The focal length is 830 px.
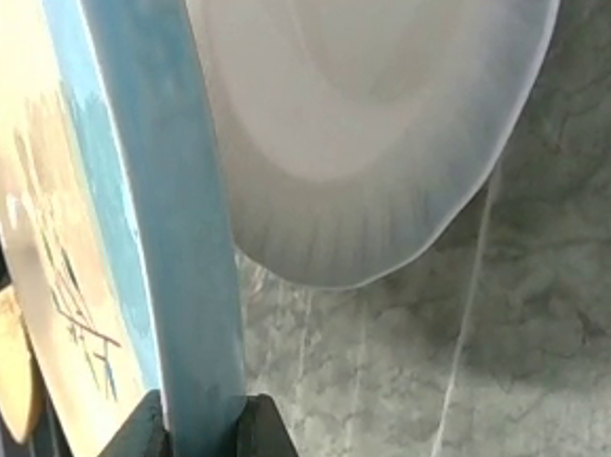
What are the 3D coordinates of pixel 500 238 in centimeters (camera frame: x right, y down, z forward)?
(4.8, 0.3, 21.3)

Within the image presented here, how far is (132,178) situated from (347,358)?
184mm

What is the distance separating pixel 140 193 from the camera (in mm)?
104

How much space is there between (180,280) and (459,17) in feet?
0.40

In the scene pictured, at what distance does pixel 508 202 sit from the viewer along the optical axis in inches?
8.24

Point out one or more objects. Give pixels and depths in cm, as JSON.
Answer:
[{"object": "pale plate", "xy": [392, 15], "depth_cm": 22.6}]

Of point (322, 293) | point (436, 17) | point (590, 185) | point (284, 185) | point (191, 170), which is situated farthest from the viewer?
point (322, 293)

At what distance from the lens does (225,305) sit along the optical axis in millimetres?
113

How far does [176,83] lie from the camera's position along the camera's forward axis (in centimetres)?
10.5

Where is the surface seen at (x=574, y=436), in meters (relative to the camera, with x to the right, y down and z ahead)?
(0.063, 0.049, 0.197)

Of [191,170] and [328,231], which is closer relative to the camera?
[191,170]

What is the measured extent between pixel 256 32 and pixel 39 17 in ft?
0.28

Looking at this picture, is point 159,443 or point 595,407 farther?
point 595,407

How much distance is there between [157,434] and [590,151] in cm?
11.9

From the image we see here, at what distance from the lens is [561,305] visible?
0.20 m

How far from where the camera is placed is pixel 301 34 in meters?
0.26

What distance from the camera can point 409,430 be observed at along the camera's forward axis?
9.89 inches

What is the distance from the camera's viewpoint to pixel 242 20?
257mm
